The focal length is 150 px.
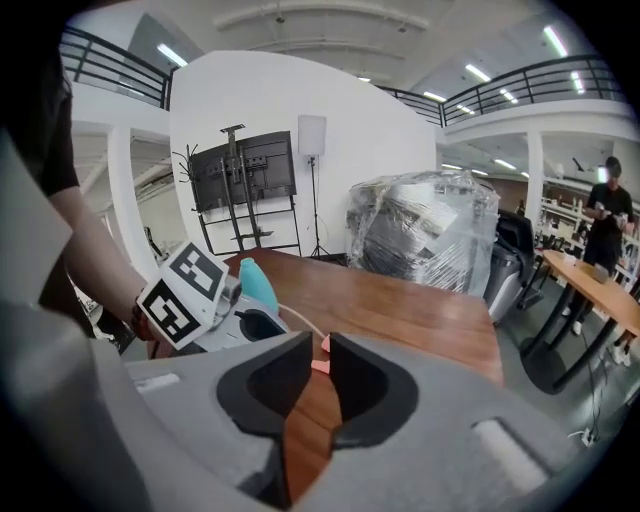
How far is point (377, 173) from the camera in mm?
1687

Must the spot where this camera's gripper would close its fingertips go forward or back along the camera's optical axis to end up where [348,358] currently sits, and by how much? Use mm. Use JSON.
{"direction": "back", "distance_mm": 21}

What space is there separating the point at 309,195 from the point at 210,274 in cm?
168.4

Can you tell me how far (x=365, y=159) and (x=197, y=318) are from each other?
203.7 centimetres

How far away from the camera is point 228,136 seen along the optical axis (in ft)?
3.686

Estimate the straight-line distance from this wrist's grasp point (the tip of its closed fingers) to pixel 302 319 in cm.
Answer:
22.8

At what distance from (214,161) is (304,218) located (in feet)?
3.922

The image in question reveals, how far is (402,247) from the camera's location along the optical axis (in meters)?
0.507

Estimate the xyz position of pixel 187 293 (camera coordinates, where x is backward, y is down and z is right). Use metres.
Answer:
(-0.097, 0.030, -0.108)

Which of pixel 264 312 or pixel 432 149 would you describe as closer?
pixel 264 312

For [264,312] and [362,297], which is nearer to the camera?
[264,312]

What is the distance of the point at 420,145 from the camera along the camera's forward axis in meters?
1.619

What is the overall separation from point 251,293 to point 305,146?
5.062 feet

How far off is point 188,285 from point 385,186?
540 millimetres

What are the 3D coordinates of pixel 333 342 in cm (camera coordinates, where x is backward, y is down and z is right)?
(-10.1, 6.3, 0.9)

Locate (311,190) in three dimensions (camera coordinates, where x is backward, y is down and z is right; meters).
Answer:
(-1.640, -0.749, -0.113)

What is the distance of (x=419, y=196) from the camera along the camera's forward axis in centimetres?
41.9

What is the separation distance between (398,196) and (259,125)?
177.8 centimetres

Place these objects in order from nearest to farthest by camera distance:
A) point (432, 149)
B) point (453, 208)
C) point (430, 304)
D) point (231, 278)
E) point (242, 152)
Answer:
point (231, 278) < point (430, 304) < point (453, 208) < point (242, 152) < point (432, 149)

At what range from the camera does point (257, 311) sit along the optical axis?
0.654 feet

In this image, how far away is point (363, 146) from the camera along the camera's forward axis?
1545mm

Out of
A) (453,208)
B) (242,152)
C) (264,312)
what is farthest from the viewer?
(242,152)

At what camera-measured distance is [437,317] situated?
0.898 feet

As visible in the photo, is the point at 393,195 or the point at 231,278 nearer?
the point at 231,278

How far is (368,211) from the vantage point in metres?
0.550

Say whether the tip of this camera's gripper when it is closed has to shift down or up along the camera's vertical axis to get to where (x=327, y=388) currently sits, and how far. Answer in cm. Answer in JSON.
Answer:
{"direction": "down", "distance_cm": 14.3}

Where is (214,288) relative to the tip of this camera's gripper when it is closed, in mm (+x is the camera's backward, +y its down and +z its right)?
(-22, -21, -98)
